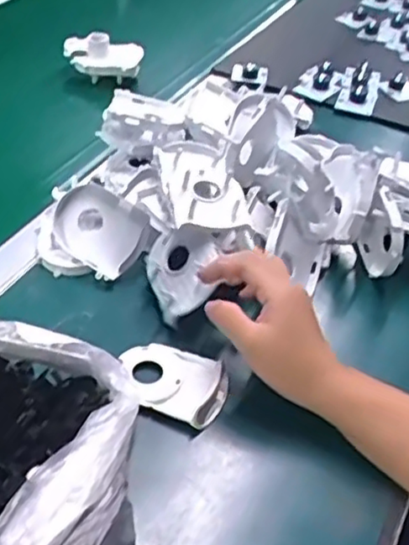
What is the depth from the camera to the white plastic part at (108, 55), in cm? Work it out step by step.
Edge pixels: (63, 44), (139, 71)
Physical size across the view ≈ 10.3 cm
Size in pixels = √((139 - 63)² + (71 - 44)²) = 81 px
Focal length ≈ 670 px
Depth = focal length · physical size / size in pixels = 670 · 10.3 / 81 = 85.2 cm
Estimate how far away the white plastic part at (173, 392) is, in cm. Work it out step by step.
Edge pixels: (118, 358), (228, 389)
Physical size across the view ≈ 8.5 cm
Size in pixels = √((228 - 118)² + (389 - 358)²) = 114 px
Depth = focal length · physical size / size in pixels = 670 · 8.5 / 114 = 50.0 cm
